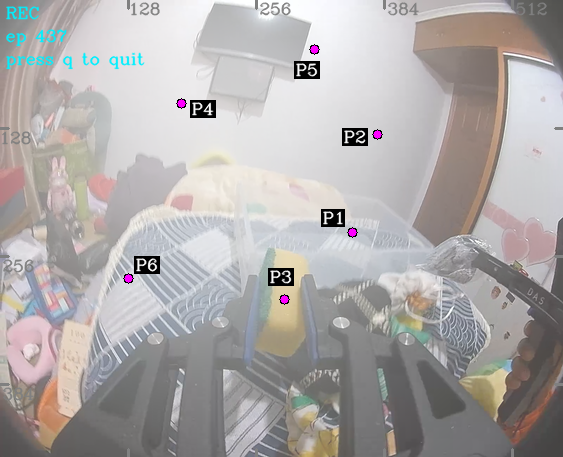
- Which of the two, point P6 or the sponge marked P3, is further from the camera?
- Point P6 is the more distant one.
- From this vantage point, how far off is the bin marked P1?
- I'd estimate 0.394 m.
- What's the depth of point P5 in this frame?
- Estimated at 1.203 m.
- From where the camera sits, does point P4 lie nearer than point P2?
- yes
